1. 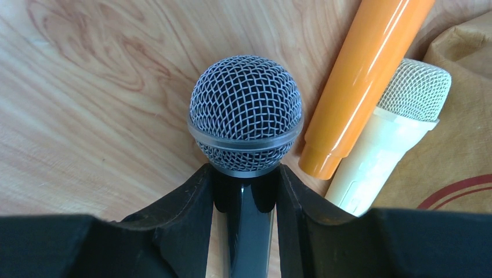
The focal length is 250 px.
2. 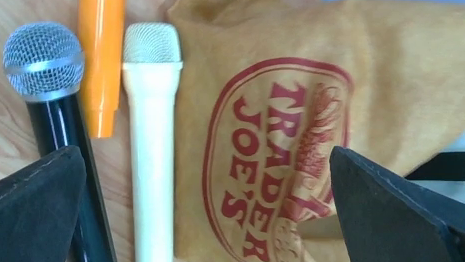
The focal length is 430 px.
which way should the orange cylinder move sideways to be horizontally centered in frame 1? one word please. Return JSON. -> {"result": "left"}
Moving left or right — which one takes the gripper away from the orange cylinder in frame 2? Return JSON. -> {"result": "right"}
